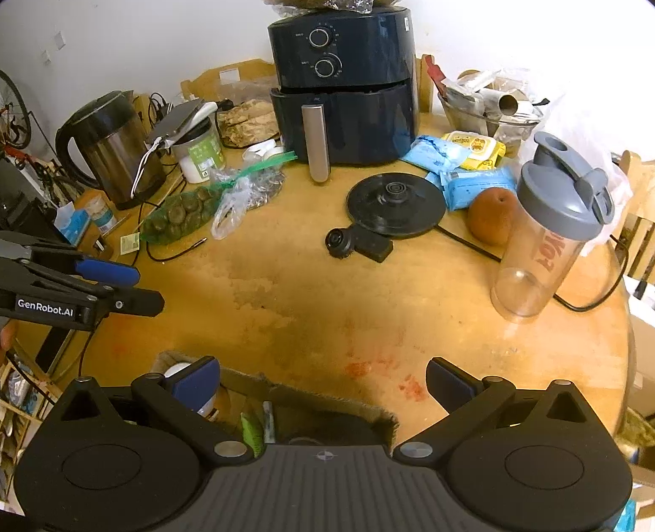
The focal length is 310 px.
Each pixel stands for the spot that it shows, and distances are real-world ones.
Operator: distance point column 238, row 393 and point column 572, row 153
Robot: 0.40 meters
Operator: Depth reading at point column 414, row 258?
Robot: 0.41 meters
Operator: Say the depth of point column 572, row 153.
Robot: 0.20 meters
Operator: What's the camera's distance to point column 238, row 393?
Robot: 0.31 meters
